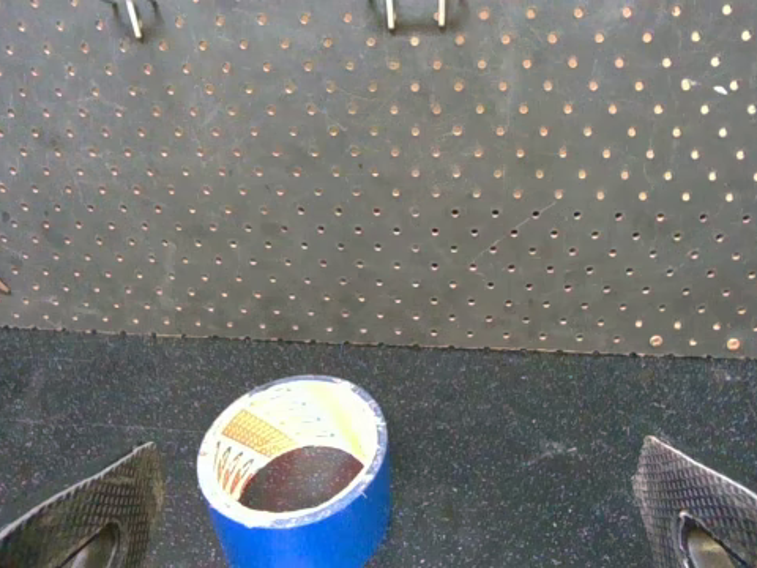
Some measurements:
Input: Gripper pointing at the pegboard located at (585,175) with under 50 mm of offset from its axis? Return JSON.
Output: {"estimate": false}
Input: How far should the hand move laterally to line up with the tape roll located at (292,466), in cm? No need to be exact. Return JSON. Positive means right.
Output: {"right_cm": -6}
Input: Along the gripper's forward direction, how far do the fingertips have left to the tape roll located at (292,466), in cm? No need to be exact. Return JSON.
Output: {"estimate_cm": 13}
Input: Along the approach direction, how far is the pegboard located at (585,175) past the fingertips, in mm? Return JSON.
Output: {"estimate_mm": 241}
